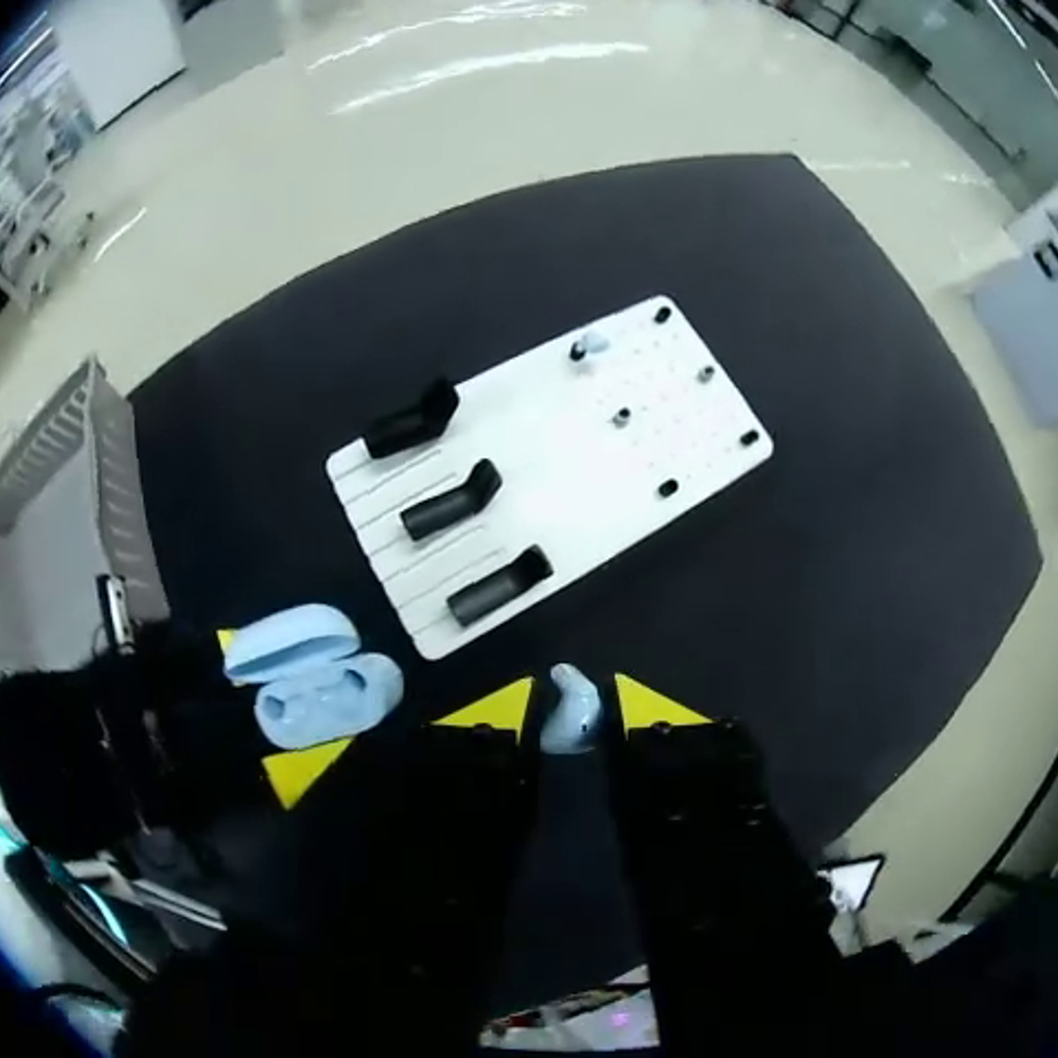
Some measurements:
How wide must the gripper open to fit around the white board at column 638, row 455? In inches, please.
Something like 6.3 in.
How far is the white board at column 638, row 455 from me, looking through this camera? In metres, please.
Somewhere near 0.325 m.
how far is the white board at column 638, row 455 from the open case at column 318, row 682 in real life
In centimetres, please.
Approximately 25.5 cm.
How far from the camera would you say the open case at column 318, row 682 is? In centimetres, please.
Its depth is about 11.8 cm.
